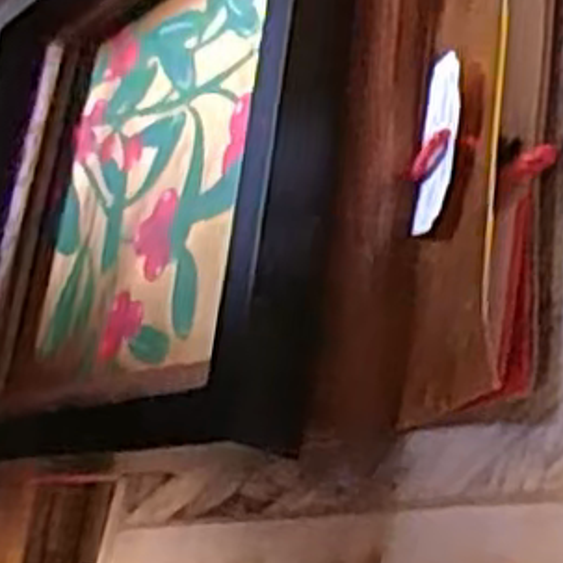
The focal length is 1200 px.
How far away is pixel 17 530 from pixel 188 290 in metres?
0.173

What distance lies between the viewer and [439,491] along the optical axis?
37.4 cm

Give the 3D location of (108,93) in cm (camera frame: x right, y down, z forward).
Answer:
(-10.3, -11.1, 70.1)

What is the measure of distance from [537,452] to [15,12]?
1.613 ft

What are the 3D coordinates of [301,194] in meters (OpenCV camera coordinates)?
(0.008, -0.034, 0.468)

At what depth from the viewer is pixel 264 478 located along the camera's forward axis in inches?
19.06

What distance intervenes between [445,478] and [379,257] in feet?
0.276

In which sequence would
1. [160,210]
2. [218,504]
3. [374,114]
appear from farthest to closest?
[160,210] → [218,504] → [374,114]

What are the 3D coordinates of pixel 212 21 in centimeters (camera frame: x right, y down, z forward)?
(-3.6, -13.5, 61.2)

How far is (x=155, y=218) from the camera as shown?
609 millimetres

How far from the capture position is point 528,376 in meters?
0.347

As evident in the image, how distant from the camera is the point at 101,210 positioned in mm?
671

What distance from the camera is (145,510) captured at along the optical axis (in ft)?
1.932

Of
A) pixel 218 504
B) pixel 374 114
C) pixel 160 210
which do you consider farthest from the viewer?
pixel 160 210

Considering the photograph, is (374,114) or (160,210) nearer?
(374,114)

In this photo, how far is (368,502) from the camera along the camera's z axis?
1.350 feet

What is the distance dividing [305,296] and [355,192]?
0.046 meters

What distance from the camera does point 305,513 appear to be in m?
0.445

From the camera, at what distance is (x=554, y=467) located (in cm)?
33.5

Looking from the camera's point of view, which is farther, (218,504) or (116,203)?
(116,203)

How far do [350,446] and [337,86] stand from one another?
139mm

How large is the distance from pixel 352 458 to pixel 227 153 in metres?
0.196

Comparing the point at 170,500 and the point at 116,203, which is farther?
the point at 116,203
